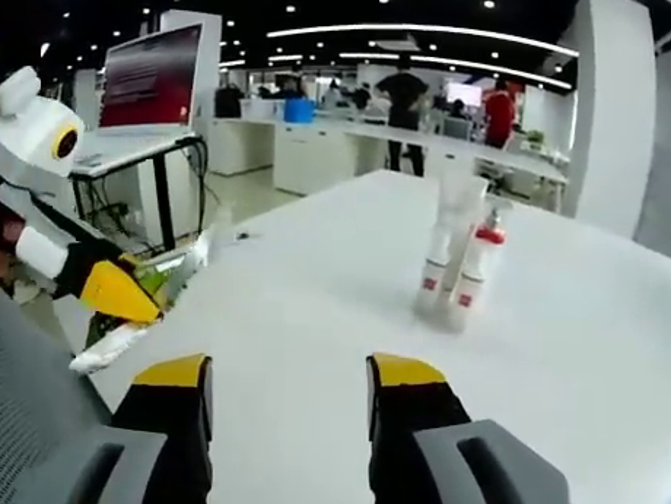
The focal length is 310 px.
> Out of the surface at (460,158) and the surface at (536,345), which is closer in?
the surface at (536,345)
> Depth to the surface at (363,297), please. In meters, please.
0.434 m
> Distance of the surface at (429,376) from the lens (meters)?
0.094 m
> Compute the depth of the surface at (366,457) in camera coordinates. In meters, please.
0.220 m
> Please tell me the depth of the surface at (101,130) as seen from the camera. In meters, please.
0.561 m
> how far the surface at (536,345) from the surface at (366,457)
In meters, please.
0.284 m
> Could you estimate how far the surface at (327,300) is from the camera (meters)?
0.419 m
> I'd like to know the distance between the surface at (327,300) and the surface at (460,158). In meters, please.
2.157 m
